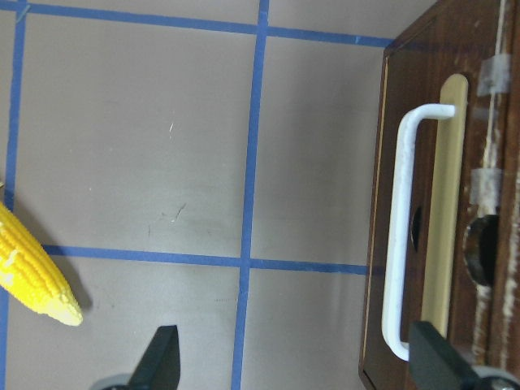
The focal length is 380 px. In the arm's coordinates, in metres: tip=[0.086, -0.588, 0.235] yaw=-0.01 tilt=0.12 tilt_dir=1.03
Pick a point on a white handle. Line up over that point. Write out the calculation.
White handle: pixel (428, 111)
Where the gripper would land: (262, 250)
Gap right in the image ≈ 0.099 m
Gap up in the image ≈ 0.109 m
Image right, in the arm's axes = (cos(yaw), sin(yaw)) = (cos(-0.01), sin(-0.01)) = (1.000, -0.010)
Image up, in the arm's axes = (-sin(yaw), cos(yaw)) = (0.010, 1.000)
Move = gap right * image right + gap up * image up = 0.099 * (1.000, -0.010) + 0.109 * (0.010, 1.000) = (0.100, 0.108) m
Target = tip + move = (0.086, -0.588) + (0.100, 0.108) = (0.186, -0.480) m
Length of the move = sqrt(0.100^2 + 0.108^2) = 0.147 m
Already lined up (within 0.02 m)? 0.147 >= 0.02, so no
